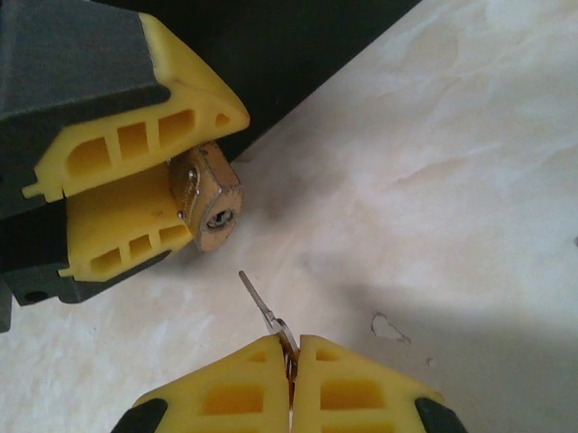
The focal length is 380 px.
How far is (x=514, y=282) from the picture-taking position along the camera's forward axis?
0.282ft

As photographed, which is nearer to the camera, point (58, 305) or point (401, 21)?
point (401, 21)

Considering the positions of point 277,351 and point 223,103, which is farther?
point 223,103

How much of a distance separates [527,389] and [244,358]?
0.190 feet

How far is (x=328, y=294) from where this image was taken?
0.388 ft

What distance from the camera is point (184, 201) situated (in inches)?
4.71

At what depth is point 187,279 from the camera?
0.566ft

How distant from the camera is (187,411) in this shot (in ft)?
0.202

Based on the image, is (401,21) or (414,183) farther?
(401,21)

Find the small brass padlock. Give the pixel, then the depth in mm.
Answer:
(205, 199), 109 mm

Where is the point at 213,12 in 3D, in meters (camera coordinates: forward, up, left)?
(0.130, 0.071, 0.026)

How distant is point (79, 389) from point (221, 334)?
0.360 feet

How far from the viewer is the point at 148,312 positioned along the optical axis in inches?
7.22

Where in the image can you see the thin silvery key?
(258, 303)

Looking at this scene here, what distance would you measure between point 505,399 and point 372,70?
0.120 meters

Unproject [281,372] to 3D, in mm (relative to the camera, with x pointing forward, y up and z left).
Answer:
(73, -30, 1)

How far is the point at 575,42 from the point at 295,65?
0.307 feet

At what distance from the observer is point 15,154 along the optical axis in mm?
76

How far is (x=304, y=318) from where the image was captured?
120 mm
